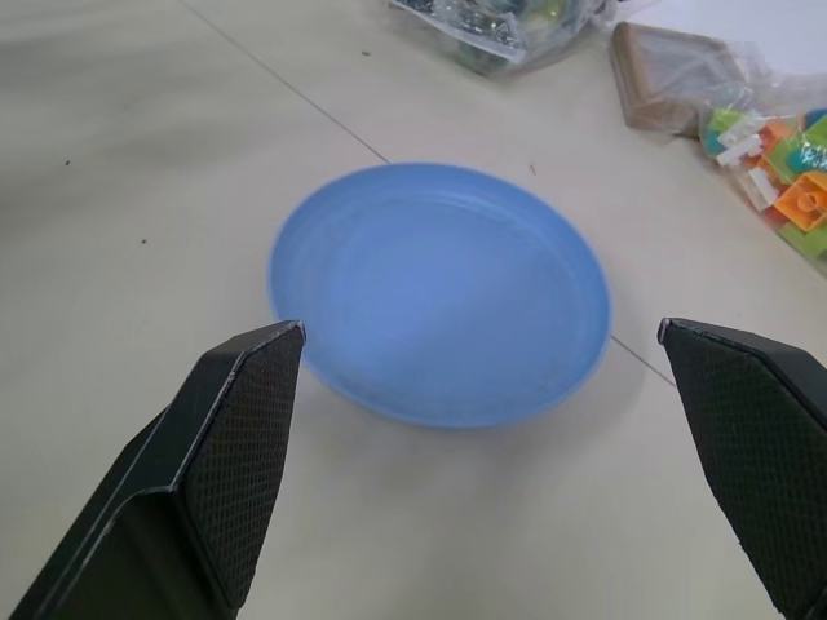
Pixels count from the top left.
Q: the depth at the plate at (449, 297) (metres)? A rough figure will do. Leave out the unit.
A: 0.32
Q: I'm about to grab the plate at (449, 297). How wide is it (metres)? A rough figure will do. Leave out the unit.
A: 0.20
